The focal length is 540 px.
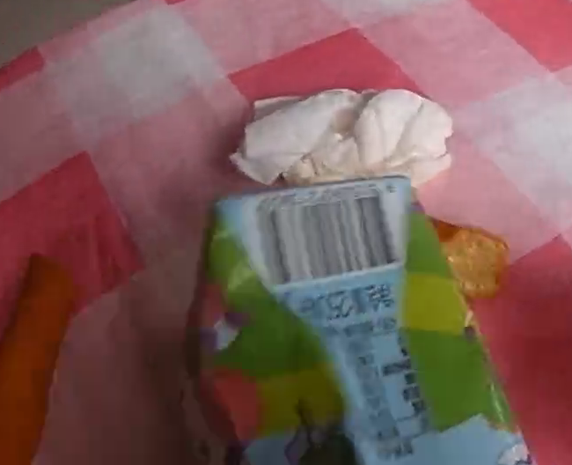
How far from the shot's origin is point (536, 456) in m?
0.110

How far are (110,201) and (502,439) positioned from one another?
0.123 meters

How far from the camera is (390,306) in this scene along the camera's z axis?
0.092 meters

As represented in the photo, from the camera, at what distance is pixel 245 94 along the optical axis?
0.174 m

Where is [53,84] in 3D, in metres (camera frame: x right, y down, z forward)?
(-0.087, -0.059, 0.183)

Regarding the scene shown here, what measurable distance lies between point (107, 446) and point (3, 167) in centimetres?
10.2

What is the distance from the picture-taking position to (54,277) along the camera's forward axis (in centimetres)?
13.7

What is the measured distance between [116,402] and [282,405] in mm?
55

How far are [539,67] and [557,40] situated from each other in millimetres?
26

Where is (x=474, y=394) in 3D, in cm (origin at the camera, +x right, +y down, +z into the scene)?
(3.2, 2.7, 8.5)

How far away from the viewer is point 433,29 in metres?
0.194

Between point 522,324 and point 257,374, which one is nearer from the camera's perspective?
point 257,374

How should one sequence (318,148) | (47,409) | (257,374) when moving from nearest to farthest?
(257,374) < (47,409) < (318,148)

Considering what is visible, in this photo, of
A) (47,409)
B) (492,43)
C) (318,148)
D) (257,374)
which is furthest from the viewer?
(492,43)

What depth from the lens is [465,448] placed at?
80 mm

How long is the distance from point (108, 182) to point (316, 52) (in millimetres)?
83

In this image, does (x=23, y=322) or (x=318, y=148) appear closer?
(x=23, y=322)

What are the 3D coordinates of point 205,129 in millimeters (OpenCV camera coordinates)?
(-26, -33, 167)

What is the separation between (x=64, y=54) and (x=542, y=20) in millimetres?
192

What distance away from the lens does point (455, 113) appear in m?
0.168

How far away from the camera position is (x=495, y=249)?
0.136 meters

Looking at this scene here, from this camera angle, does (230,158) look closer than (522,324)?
No

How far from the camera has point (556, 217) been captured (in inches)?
5.77
